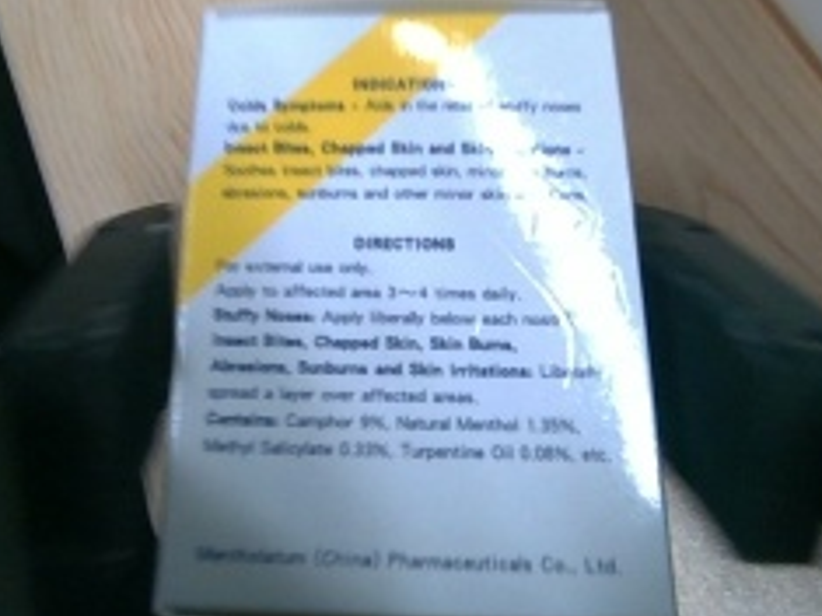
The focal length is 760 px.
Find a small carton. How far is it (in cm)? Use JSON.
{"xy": [414, 446], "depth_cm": 6.9}
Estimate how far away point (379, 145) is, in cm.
7.7
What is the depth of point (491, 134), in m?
0.075
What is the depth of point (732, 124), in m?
0.128
